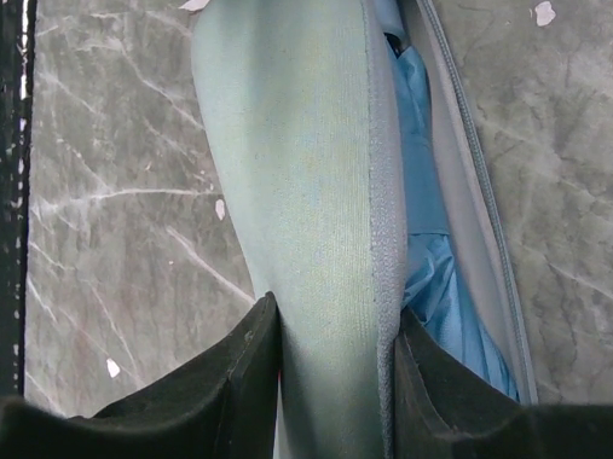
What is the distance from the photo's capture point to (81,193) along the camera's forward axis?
0.276 meters

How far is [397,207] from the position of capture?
11.5 cm

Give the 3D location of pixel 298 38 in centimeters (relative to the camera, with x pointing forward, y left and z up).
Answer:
(13.1, 0.2, 4.7)

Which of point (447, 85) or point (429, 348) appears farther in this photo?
point (447, 85)

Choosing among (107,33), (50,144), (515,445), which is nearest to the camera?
(515,445)

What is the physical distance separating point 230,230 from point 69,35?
13.9 centimetres

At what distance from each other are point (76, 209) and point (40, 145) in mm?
43

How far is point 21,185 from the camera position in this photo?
0.302 metres

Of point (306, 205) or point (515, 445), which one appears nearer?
point (515, 445)

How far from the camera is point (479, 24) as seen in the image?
167mm

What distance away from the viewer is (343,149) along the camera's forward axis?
120 mm

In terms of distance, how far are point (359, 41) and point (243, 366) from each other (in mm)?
79

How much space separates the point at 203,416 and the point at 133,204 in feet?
0.647

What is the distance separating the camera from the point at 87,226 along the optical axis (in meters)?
0.275

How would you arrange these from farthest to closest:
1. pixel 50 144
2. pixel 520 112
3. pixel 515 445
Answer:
pixel 50 144 > pixel 520 112 > pixel 515 445

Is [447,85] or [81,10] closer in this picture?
[447,85]

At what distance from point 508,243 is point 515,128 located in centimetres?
3.7

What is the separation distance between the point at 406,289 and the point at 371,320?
0.015 m

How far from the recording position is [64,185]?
0.283 metres

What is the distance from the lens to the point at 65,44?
27.8cm

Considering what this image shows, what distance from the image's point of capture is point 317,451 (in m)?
0.116

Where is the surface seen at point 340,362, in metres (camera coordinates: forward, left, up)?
(0.113, -0.008, -0.029)

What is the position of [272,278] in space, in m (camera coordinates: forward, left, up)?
(0.129, 0.008, -0.012)
